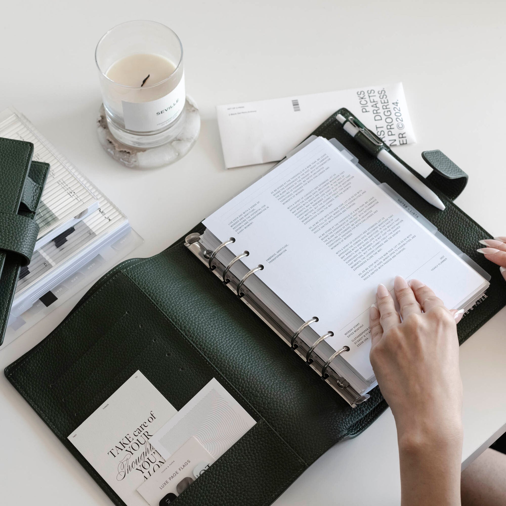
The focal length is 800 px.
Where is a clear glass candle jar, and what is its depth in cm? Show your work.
Position in the image: (141, 82)
Edge pixels: (135, 20), (149, 147)
Apparent span = sqrt((149 - 135)^2 + (147 - 20)^2) = 128 px
True span: about 11.7 cm
Depth = focal length * true span / apparent span = 800 * 11.7 / 128 = 73.1 cm
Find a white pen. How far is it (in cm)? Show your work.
Position in the image: (394, 165)
Edge pixels: (336, 114), (443, 209)
Apparent span = sqrt((443 - 336)^2 + (209 - 114)^2) = 143 px
True span: about 13.7 cm
Depth = focal length * true span / apparent span = 800 * 13.7 / 143 = 76.6 cm
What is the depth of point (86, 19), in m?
0.83
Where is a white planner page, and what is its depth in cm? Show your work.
Position in the image: (335, 244)
Edge pixels: (237, 195), (458, 307)
Apparent span = sqrt((458 - 237)^2 + (307 - 195)^2) = 248 px
True span: about 22.3 cm
Depth = focal length * true span / apparent span = 800 * 22.3 / 248 = 71.9 cm
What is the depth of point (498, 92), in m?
0.83
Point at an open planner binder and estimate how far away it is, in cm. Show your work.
Position in the image: (286, 314)
Edge pixels: (184, 244), (468, 309)
Apparent span = sqrt((468 - 184)^2 + (309 - 244)^2) = 291 px
True span: about 25.9 cm
Depth = focal length * true span / apparent span = 800 * 25.9 / 291 = 71.2 cm
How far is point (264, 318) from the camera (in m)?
0.72
